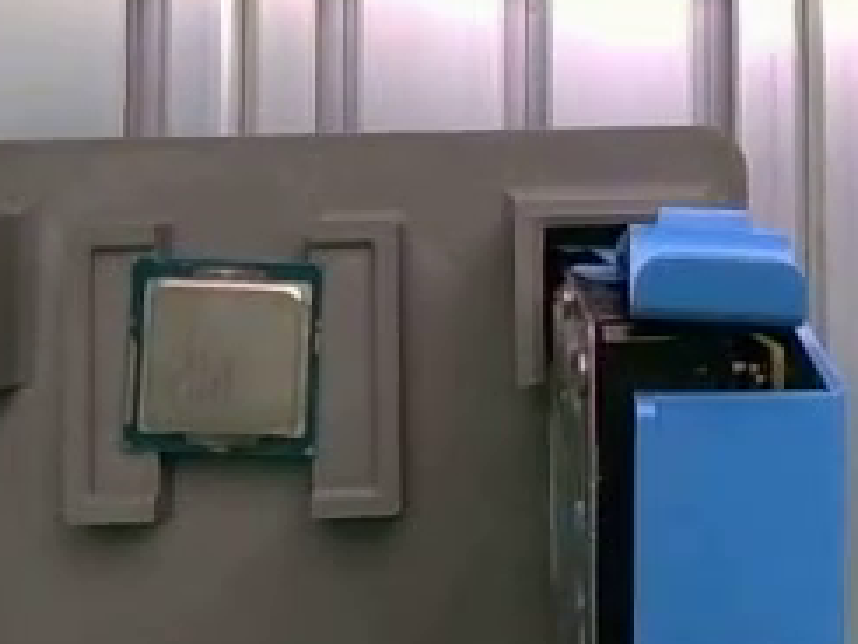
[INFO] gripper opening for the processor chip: 35 mm.
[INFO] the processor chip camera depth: 263 mm.
